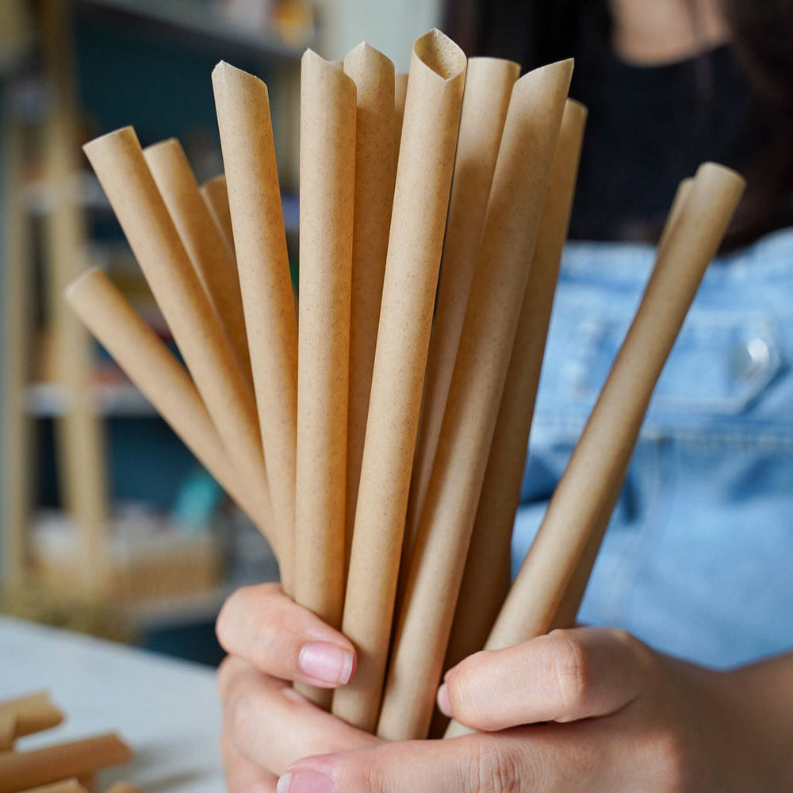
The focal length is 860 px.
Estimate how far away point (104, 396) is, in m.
1.235
